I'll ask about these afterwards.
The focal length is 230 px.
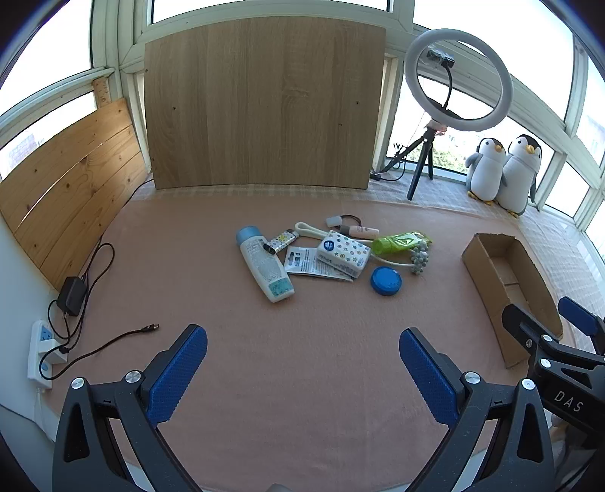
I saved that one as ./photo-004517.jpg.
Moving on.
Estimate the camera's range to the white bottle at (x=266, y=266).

33.4 cm

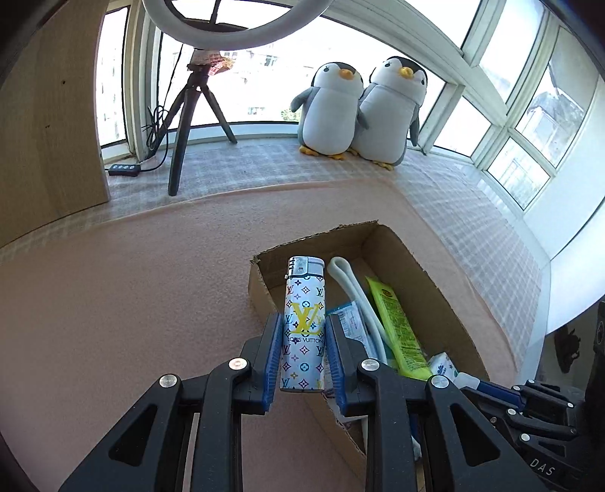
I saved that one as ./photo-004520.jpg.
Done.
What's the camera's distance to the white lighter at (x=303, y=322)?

11.6 cm

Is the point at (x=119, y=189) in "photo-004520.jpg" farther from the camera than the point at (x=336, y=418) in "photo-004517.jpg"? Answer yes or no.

yes

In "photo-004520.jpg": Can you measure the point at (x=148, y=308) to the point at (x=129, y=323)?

2.8 cm

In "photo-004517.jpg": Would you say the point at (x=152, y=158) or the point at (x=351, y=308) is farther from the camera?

the point at (x=152, y=158)

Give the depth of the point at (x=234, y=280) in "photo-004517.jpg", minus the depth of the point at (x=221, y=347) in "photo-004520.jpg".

14.6 cm

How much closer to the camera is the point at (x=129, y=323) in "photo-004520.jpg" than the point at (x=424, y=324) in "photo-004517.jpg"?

12.7 cm

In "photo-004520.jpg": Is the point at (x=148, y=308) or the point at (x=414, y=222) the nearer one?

the point at (x=148, y=308)

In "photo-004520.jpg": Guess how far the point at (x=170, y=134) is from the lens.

36.3 cm

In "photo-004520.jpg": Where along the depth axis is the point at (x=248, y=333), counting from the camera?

21.5 cm

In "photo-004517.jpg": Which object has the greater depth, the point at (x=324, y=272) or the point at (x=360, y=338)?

the point at (x=324, y=272)

